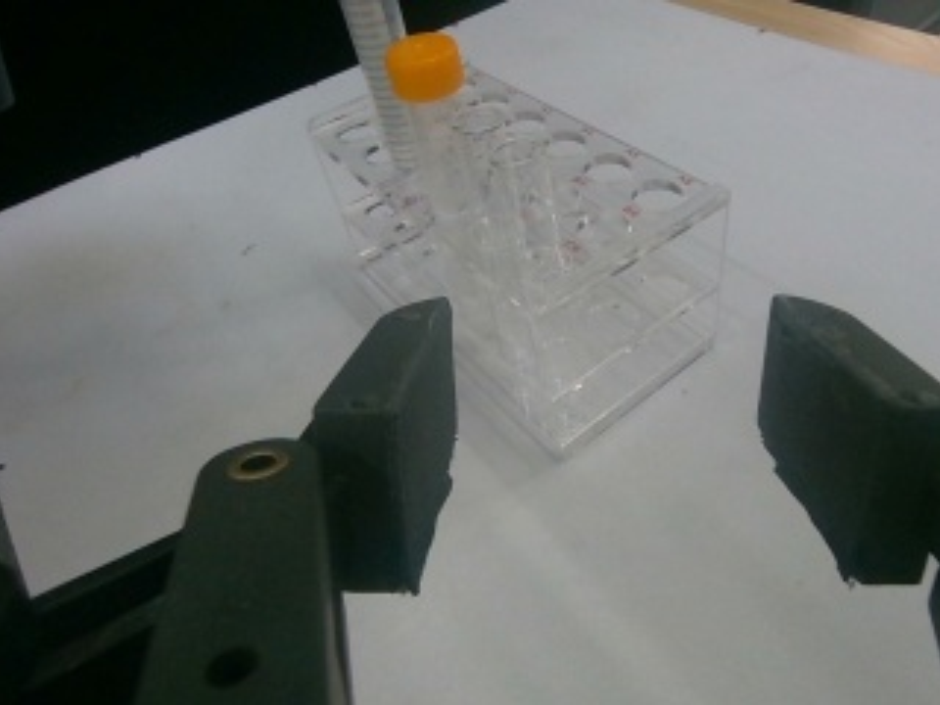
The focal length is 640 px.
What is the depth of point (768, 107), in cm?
37.2
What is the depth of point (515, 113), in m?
0.253
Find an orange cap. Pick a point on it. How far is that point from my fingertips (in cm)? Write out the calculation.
Where the fingertips would meet: pixel (614, 389), depth ≈ 11.2 cm
Orange cap: pixel (424, 57), depth ≈ 17.2 cm
Forward = object depth − fingertip depth = 17.2 − 11.2 = 6.0 cm
Right of the fingertips ≈ -4.6 cm
Down from the fingertips ≈ -8.6 cm
Total distance = √(forward² + right² + down²) = √(6.0² + (-4.6)² + (-8.6)²) = 11.5 cm
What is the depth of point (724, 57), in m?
0.420
